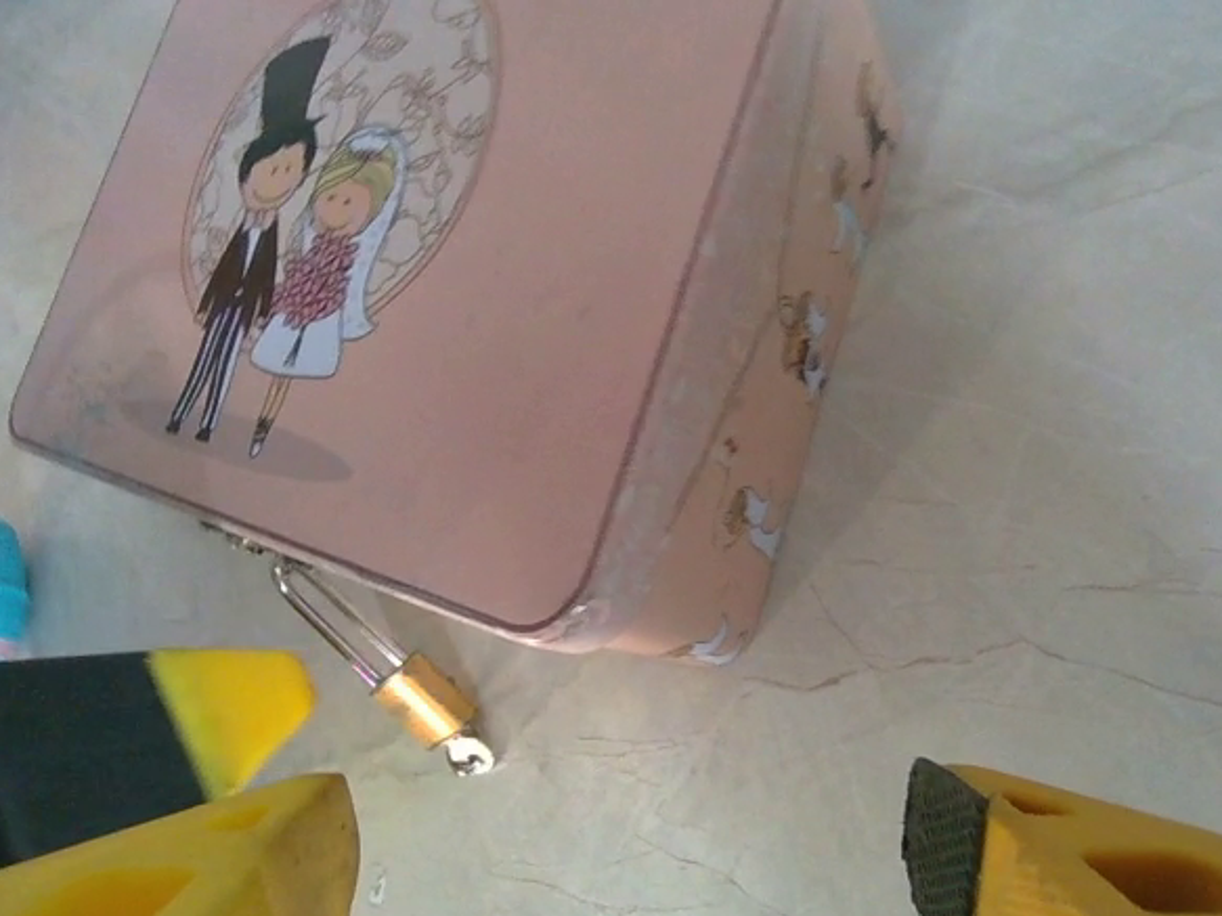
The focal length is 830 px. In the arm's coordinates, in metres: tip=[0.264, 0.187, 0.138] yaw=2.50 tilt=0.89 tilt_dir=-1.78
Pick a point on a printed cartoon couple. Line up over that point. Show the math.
Printed cartoon couple: at (296, 319)
Spot straight below the gripper: (870, 797)
Offset right in the image ≈ -0.114 m
Offset up in the image ≈ 0.117 m
Image right, in the arm's axes = (cos(yaw), sin(yaw)) = (cos(2.50), sin(2.50)) = (-0.801, 0.598)
Image up, in the arm's axes = (-sin(yaw), cos(yaw)) = (-0.598, -0.801)
Move = offset right × image right + offset up × image up = -0.114 × (-0.801, 0.598) + 0.117 × (-0.598, -0.801) = (0.021, -0.162) m
New position = tip + move = (0.264, 0.187) + (0.021, -0.162) = (0.285, 0.025) m
Distance to move = √(0.021² + (-0.162)²) = 0.163 m
Lined up to begin with (within 0.02 m)? 0.163 ≥ 0.02, so no
